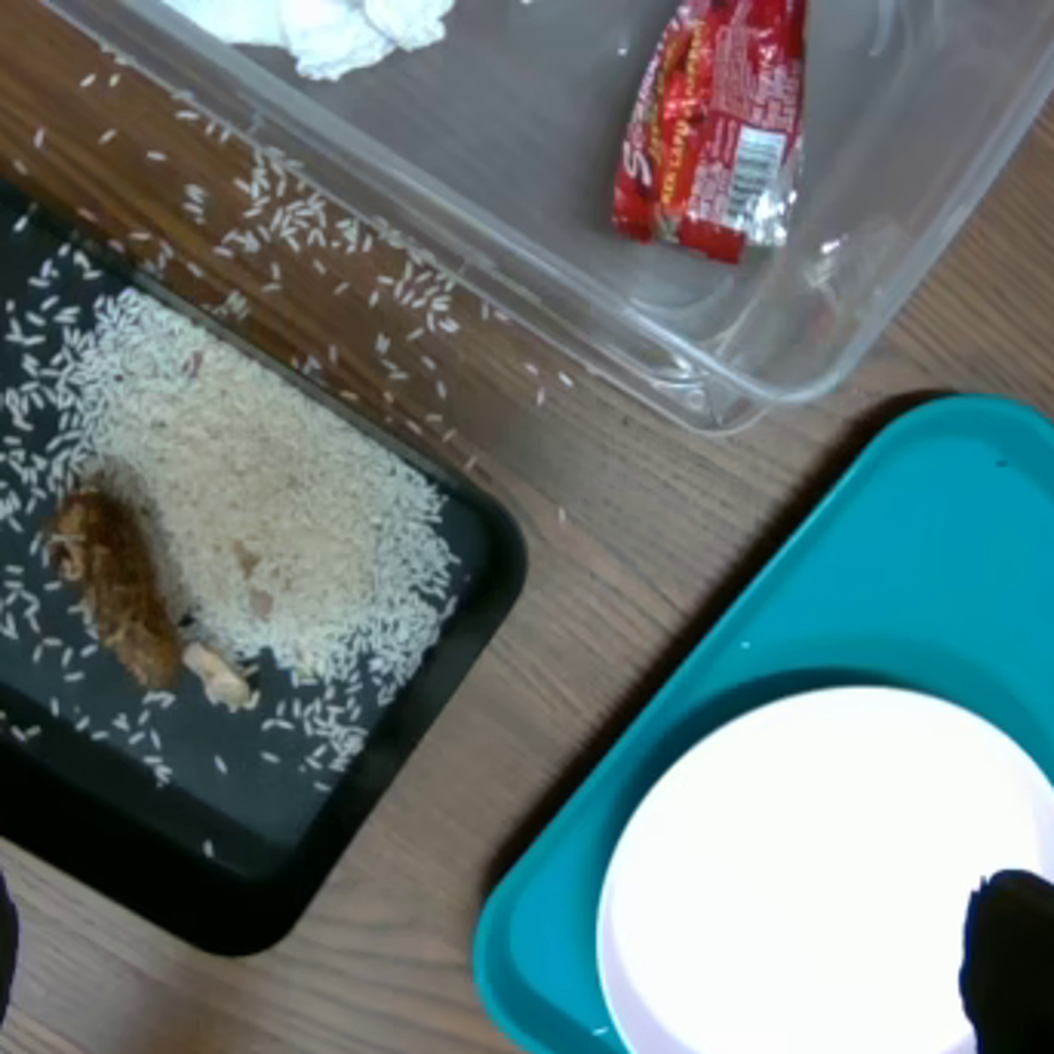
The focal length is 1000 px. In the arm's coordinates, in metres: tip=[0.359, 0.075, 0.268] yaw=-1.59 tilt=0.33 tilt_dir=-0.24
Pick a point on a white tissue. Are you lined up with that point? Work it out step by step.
White tissue: at (345, 44)
Going straight down, the gripper lands at: (433, 548)
Offset right in the picture ≈ -0.030 m
Offset up in the picture ≈ 0.167 m
Picture right, in the arm's axes = (cos(yaw), sin(yaw)) = (cos(-1.59), sin(-1.59)) = (-0.019, -1.000)
Picture up, in the arm's axes = (-sin(yaw), cos(yaw)) = (1.000, -0.019)
Move = offset right * picture right + offset up * picture up = -0.030 * (-0.019, -1.000) + 0.167 * (1.000, -0.019) = (0.168, 0.027) m
Target = tip + move = (0.359, 0.075) + (0.168, 0.027) = (0.527, 0.102) m
Length of the move = sqrt(0.168^2 + 0.027^2) = 0.170 m
Lined up (within 0.02 m)? 0.170 >= 0.02, so no
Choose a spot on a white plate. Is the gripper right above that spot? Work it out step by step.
White plate: at (815, 840)
Going straight down, the gripper lands at: (433, 548)
Offset right in the picture ≈ 0.148 m
Offset up in the picture ≈ -0.113 m
Picture right, in the arm's axes = (cos(yaw), sin(yaw)) = (cos(-1.59), sin(-1.59)) = (-0.019, -1.000)
Picture up, in the arm's axes = (-sin(yaw), cos(yaw)) = (1.000, -0.019)
Move = offset right * picture right + offset up * picture up = 0.148 * (-0.019, -1.000) + (-0.113) * (1.000, -0.019) = (-0.116, -0.146) m
Target = tip + move = (0.359, 0.075) + (-0.116, -0.146) = (0.243, -0.071) m
Length of the move = sqrt((-0.116)^2 + (-0.146)^2) = 0.186 m
Lined up (within 0.02 m)? 0.186 >= 0.02, so no
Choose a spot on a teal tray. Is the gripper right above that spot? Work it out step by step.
Teal tray: at (978, 582)
Going straight down, the gripper lands at: (433, 548)
Offset right in the picture ≈ 0.207 m
Offset up in the picture ≈ -0.011 m
Picture right, in the arm's axes = (cos(yaw), sin(yaw)) = (cos(-1.59), sin(-1.59)) = (-0.019, -1.000)
Picture up, in the arm's axes = (-sin(yaw), cos(yaw)) = (1.000, -0.019)
Move = offset right * picture right + offset up * picture up = 0.207 * (-0.019, -1.000) + (-0.011) * (1.000, -0.019) = (-0.015, -0.207) m
Target = tip + move = (0.359, 0.075) + (-0.015, -0.207) = (0.344, -0.132) m
Length of the move = sqrt((-0.015)^2 + (-0.207)^2) = 0.208 m
Lined up (within 0.02 m)? 0.208 >= 0.02, so no
